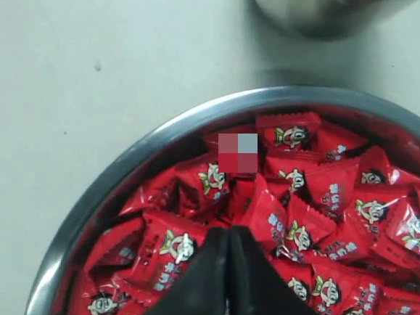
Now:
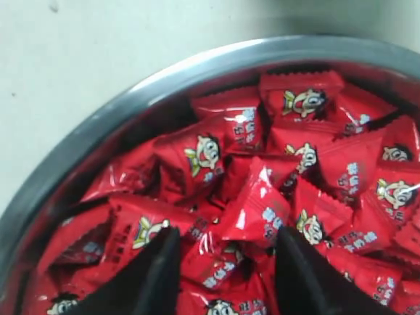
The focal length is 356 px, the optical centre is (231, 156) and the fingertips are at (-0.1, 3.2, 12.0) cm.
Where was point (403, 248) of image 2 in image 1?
[380, 257]
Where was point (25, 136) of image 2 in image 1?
[73, 166]
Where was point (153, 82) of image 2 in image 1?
[174, 122]
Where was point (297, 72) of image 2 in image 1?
[284, 114]
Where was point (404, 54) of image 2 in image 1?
[368, 99]
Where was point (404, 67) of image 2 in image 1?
[370, 108]
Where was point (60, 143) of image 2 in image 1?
[106, 169]
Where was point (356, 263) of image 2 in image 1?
[340, 270]
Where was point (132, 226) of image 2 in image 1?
[159, 236]
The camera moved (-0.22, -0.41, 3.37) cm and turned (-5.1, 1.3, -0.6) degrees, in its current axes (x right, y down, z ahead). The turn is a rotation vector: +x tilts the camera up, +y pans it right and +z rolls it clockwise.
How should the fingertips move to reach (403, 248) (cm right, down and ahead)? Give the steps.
Same point in image 1: (380, 257)
Lens distortion: small
Corrected for the turn = (380, 257) rotated by (5.1, -1.3, 0.6) degrees = (367, 224)
Disparity in x = 367 − 403 = -36 px
Pixels from centre = 367 − 231 = 136 px
Depth = (focal length × move right − pixels from centre × move ahead) ÷ disparity = (356 × (-0.22) − 136 × 3.37) ÷ (-36) = (-78.32 − 458.32) ÷ (-36) = -536.64 ÷ (-36) = 14.9 cm
Right of the camera = (x − centre x) × depth ÷ focal length = (403 − 231) × 14.9 ÷ 356 = 7.2 cm
Down from the camera = (y − centre y) × depth ÷ focal length = (248 − 156) × 14.9 ÷ 356 = 3.9 cm
From the fingertips = (right, down, depth) − fingertips = (7.2, 3.9, 14.9) − (-0.1, 3.2, 12.0) = (7.3, 0.7, 2.9) cm
If I closed now, would that point be between the fingertips? no
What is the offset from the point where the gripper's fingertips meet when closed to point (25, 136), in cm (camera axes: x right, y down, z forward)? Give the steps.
Same point in image 1: (73, 166)
Lens distortion: small
Corrected for the turn = (73, 166) rotated by (5.1, -1.3, 0.6) degrees = (63, 133)
Disparity in x = 63 − 25 = 38 px
Pixels from centre = 63 − 231 = -168 px
Depth = (focal length × move right − pixels from centre × move ahead) ÷ disparity = (356 × (-0.22) − (-168) × 3.37) ÷ 38 = (-78.32 − (-566.16)) ÷ 38 = 487.84 ÷ 38 = 12.8 cm
Right of the camera = (x − centre x) × depth ÷ focal length = (25 − 231) × 12.8 ÷ 356 = -7.4 cm
Down from the camera = (y − centre y) × depth ÷ focal length = (136 − 156) × 12.8 ÷ 356 = -0.7 cm
From the fingertips = (right, down, depth) − fingertips = (-7.4, -0.7, 12.8) − (-0.1, 3.2, 12.0) = (-7.3, -3.9, 0.8) cm
If I closed now, would that point be between the fingertips? no
